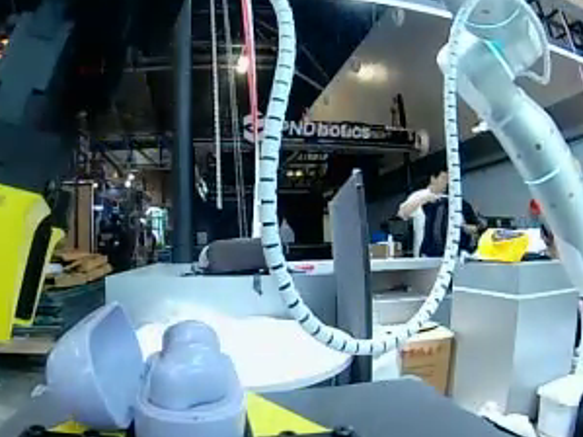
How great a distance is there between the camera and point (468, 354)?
217.1cm

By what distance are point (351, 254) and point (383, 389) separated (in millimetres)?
598

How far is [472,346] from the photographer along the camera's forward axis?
2142 mm

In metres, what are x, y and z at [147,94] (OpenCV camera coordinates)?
(-1.964, -1.782, 5.361)

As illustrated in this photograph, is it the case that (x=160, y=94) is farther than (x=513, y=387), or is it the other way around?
(x=160, y=94)

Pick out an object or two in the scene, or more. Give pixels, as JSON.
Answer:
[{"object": "case", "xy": [186, 426]}]

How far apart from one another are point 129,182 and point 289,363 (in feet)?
16.533

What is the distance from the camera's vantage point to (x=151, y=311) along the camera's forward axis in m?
1.394

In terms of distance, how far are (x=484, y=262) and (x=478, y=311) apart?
0.890 ft

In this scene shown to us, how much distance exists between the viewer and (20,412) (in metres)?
0.456

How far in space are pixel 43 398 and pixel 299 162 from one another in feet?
17.473

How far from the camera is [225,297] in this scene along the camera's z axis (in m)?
1.435

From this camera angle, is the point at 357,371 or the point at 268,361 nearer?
the point at 268,361

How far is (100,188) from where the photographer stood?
5.104m

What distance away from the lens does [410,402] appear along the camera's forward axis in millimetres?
586

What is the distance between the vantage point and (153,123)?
212.20 inches

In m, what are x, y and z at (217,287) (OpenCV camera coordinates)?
(-0.261, 0.247, 1.433)

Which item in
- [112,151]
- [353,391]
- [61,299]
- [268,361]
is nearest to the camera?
[353,391]
